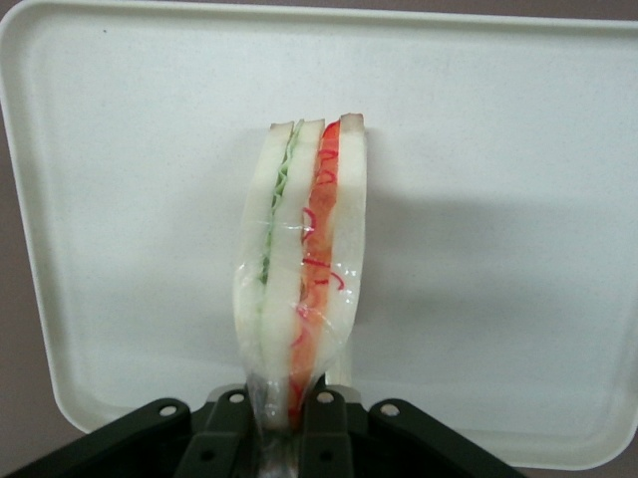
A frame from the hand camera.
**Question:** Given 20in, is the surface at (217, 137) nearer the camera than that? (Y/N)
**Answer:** Y

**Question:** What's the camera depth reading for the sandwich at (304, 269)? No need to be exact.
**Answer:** 6in

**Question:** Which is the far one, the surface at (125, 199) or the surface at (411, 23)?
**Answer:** the surface at (125, 199)

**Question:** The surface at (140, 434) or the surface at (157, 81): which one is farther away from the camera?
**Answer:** the surface at (157, 81)

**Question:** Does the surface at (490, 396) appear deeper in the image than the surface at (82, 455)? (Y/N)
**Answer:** Y

